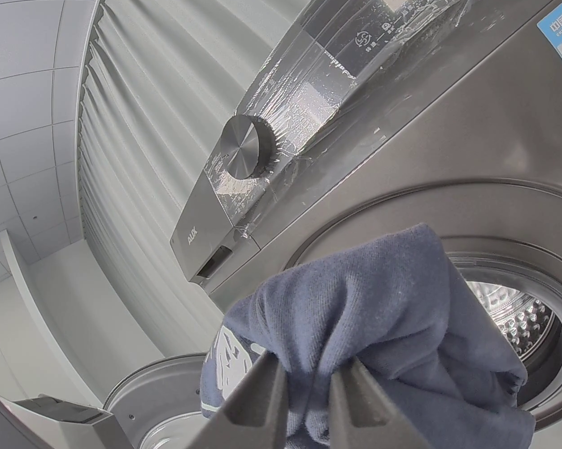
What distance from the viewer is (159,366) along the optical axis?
30.2cm

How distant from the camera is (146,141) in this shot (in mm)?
1197

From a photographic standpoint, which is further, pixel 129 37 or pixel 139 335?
pixel 139 335

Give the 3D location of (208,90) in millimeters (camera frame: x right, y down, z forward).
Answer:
(-302, -538, 842)

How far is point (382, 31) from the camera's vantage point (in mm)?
110

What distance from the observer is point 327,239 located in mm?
223

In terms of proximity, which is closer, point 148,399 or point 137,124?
point 148,399

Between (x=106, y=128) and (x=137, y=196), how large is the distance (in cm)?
62.5

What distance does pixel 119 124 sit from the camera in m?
1.342

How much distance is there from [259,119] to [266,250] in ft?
0.457

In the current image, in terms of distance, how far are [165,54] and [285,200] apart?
118.5 cm

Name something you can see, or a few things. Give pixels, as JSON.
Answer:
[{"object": "garment", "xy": [400, 312]}]

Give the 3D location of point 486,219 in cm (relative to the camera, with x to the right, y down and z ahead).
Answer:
(15.2, -0.2, 13.4)

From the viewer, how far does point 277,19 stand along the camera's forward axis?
599 mm

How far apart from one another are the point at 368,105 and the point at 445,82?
54 mm

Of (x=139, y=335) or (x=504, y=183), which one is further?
(x=139, y=335)

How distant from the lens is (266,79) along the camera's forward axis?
0.180 meters

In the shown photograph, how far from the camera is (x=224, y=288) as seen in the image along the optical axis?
35.9 centimetres
